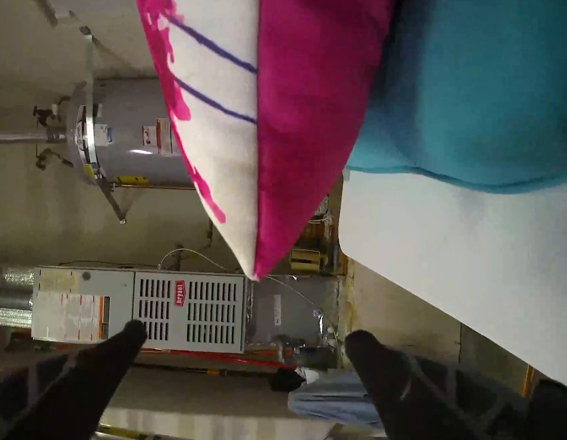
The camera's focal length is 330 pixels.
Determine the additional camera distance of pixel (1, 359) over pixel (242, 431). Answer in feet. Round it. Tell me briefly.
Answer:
Pixel (1, 359) sits deeper in the scene than pixel (242, 431), by 1 foot.
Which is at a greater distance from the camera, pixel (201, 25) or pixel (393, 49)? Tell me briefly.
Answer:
Of pixel (201, 25) and pixel (393, 49), the one with the larger depth is pixel (393, 49).
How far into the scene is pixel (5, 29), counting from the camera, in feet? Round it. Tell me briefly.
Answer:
Pixel (5, 29) sits 4 feet from the camera.
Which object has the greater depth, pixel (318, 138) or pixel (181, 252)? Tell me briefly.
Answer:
Out of pixel (318, 138) and pixel (181, 252), the one further from the camera is pixel (181, 252).
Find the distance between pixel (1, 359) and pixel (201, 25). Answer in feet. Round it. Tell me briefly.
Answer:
A string stretched from pixel (1, 359) to pixel (201, 25) would measure 8 feet.
